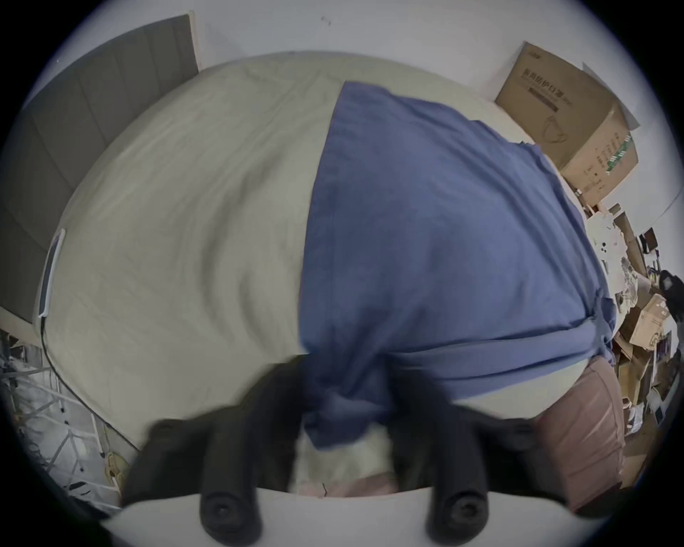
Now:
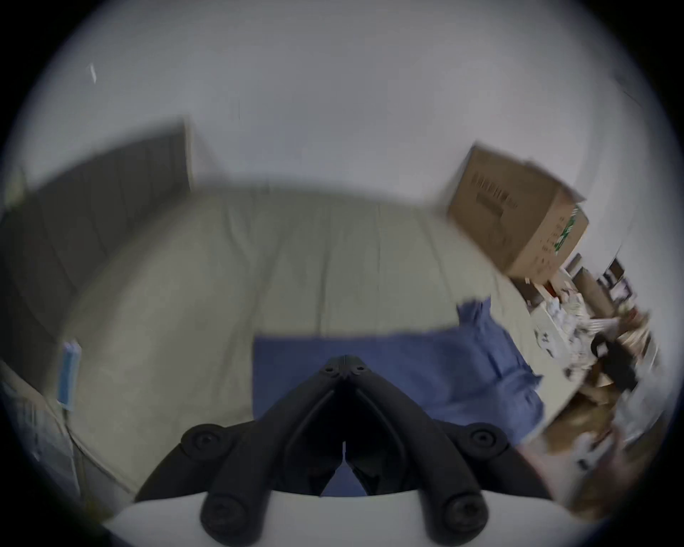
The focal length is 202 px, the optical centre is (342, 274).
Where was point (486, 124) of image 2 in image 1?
out of view
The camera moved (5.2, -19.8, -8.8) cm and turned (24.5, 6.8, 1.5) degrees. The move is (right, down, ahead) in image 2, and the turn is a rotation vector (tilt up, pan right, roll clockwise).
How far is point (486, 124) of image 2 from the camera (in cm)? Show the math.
Same point in image 1: out of view, so can't triangulate
Estimated depth ~ 73.9 cm
